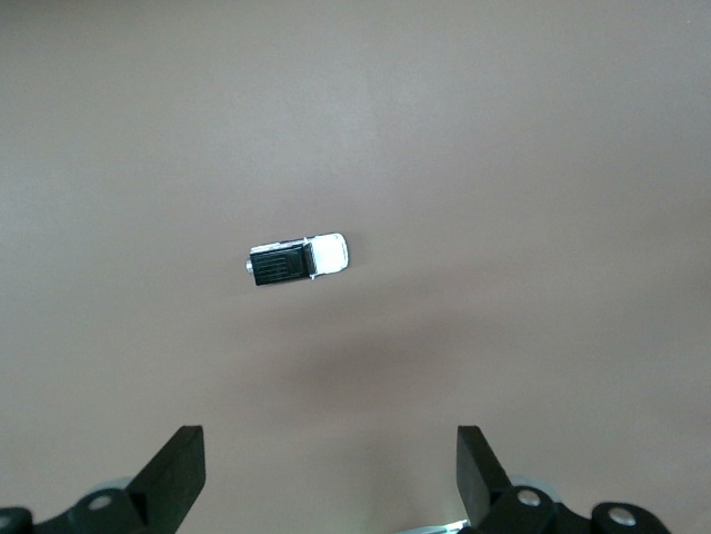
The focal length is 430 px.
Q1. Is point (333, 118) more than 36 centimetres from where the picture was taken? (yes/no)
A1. yes

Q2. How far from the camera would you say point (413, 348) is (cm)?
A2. 61.7 centimetres

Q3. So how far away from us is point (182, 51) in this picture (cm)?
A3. 54.2 centimetres

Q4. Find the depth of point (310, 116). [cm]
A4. 55.8 centimetres

